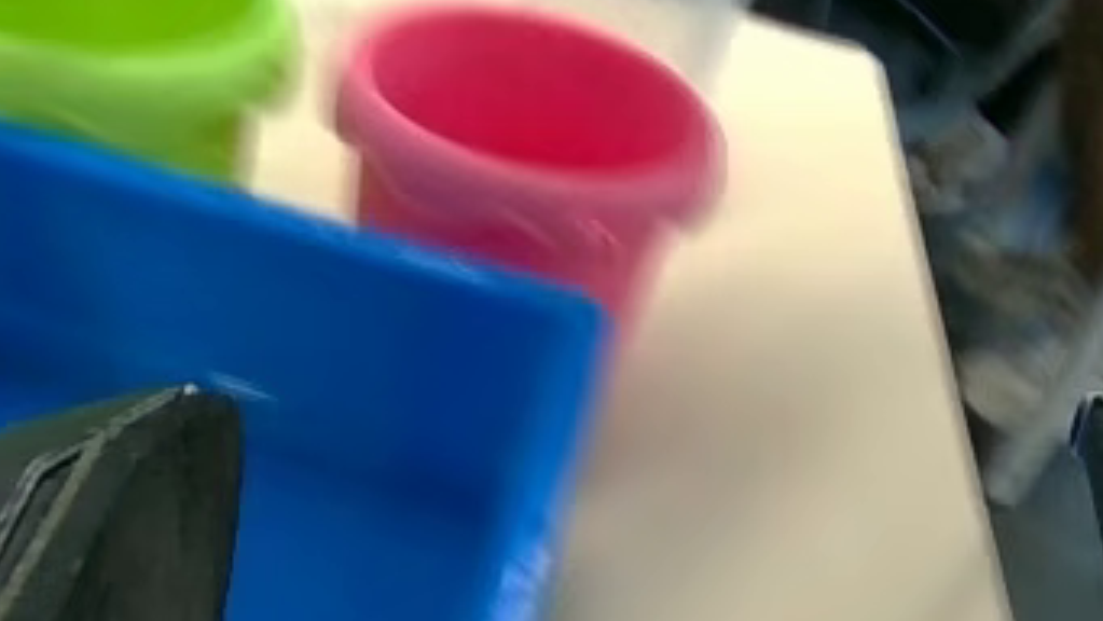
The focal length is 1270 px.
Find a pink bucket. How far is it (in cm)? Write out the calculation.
Location: (535, 195)
Endpoints: (342, 74), (704, 215)
Apparent size = sqrt((704 - 342)**2 + (215 - 74)**2) = 388 px
True size ~ 9.9 cm
Depth = focal length * true size / apparent size = 1270 * 9.9 / 388 = 32.4 cm
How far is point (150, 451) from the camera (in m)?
0.077
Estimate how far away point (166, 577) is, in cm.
7.9
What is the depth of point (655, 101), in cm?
36.8
